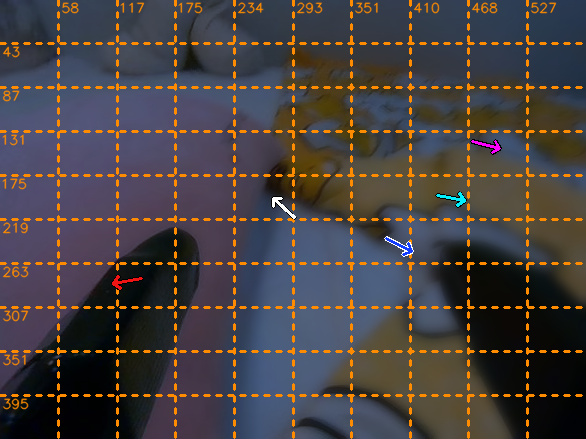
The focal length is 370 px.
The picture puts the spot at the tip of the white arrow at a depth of 47 cm.
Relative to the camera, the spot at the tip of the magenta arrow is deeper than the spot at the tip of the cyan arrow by 26 cm.
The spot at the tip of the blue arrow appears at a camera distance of 36 cm.
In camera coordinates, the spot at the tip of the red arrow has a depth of 7 cm.
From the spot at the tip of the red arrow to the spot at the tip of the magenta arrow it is 69 cm.
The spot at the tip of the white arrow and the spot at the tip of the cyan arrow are 22 cm apart.
